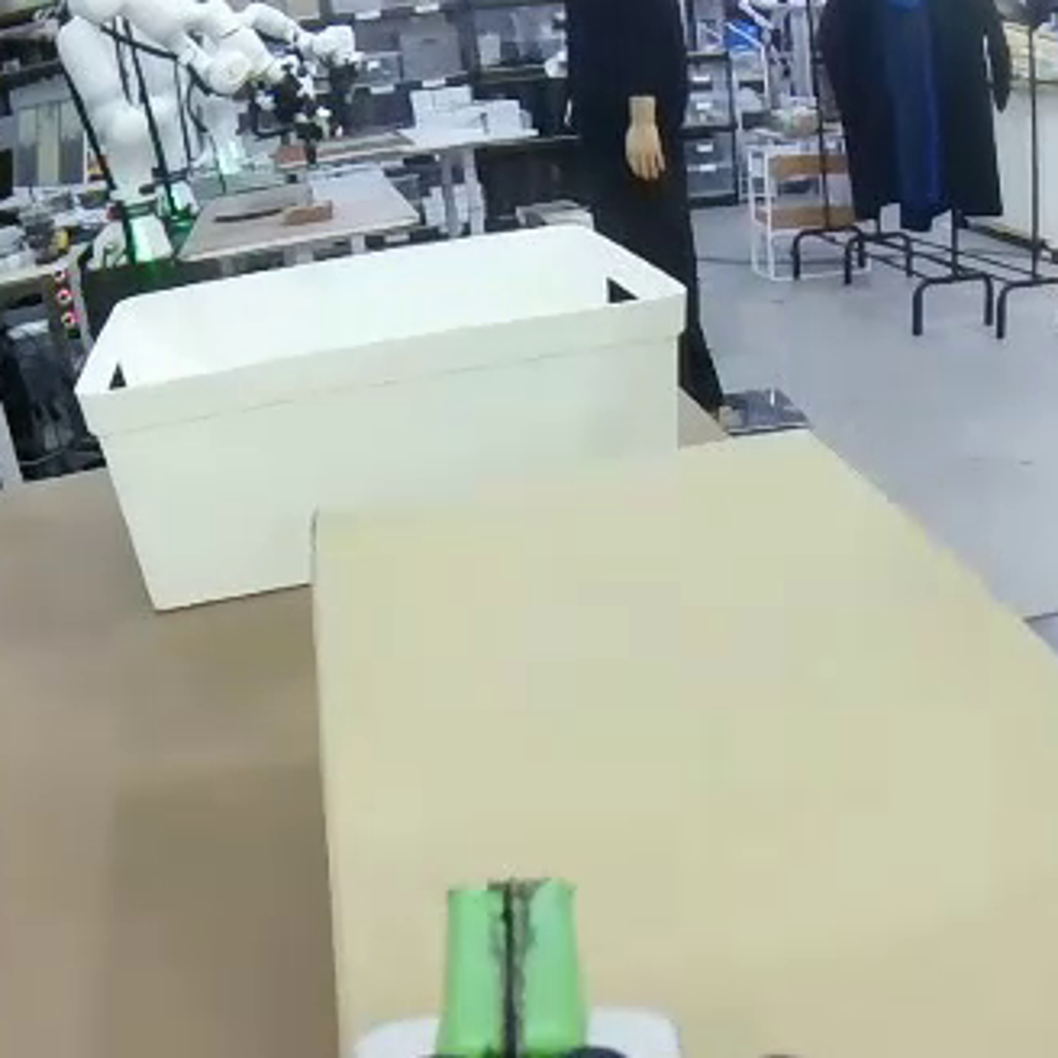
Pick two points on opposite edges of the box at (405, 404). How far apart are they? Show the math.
Physical size ≈ 32.8 cm
Opposite edges: (108, 462), (675, 352)
Apparent size = √((675 − 108)² + (462 − 352)²) = 578 px
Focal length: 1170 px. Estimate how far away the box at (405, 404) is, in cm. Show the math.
Depth = focal length × physical size ÷ apparent size = 1170 × 32.8 ÷ 578 = 66.4 cm
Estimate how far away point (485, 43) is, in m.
5.007
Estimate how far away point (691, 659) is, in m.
0.343
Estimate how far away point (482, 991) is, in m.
0.120
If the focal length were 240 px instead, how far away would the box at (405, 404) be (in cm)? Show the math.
Depth = focal length × physical size ÷ apparent size = 240 × 32.8 ÷ 578 = 13.6 cm
